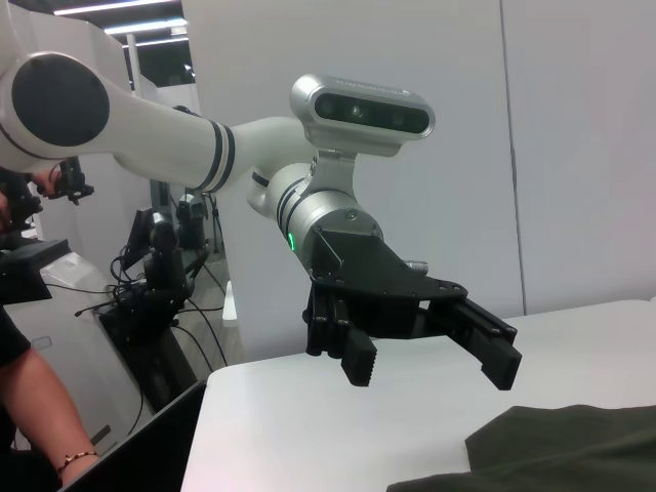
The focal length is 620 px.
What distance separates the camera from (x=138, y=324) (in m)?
1.620

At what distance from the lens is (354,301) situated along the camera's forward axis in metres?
0.389

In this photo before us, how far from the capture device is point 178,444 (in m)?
0.710

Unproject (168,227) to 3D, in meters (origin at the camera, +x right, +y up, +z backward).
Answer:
(-0.391, 0.051, -1.470)

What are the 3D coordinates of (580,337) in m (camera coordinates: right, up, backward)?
(0.291, -0.105, -0.740)

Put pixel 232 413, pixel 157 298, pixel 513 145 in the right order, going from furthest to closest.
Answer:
pixel 157 298
pixel 513 145
pixel 232 413

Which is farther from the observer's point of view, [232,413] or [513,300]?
[513,300]

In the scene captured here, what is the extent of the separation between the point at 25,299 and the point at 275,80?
1.159 meters

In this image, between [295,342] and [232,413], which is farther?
[295,342]

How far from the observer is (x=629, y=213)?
32.61 inches

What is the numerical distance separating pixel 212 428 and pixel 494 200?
449mm

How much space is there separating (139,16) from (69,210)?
9.257 ft

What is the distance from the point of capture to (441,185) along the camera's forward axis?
0.802 m

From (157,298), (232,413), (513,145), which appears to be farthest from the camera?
(157,298)

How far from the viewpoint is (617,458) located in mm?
485

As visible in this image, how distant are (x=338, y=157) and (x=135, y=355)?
4.472 ft

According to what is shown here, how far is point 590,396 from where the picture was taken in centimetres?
59.7

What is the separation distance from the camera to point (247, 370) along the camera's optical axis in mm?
792

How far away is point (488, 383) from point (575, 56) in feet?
1.382

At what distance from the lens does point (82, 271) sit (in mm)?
1696

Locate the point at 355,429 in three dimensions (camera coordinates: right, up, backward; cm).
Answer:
(2.0, -17.5, -60.1)

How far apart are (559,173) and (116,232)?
57.23 inches
